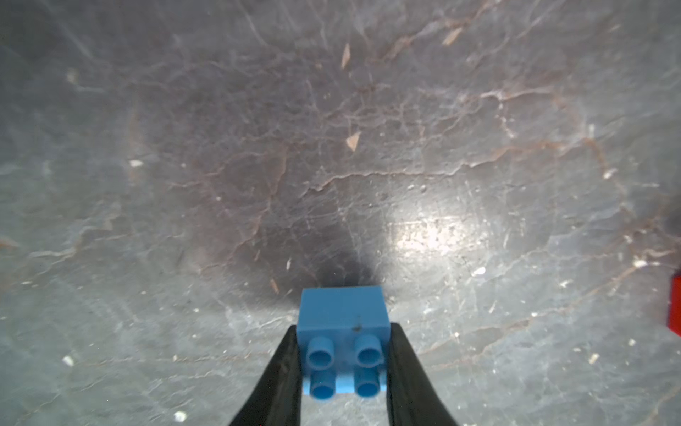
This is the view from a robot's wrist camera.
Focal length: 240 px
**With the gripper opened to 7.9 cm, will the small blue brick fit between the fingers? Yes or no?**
yes

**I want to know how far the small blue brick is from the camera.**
about 8.3 cm

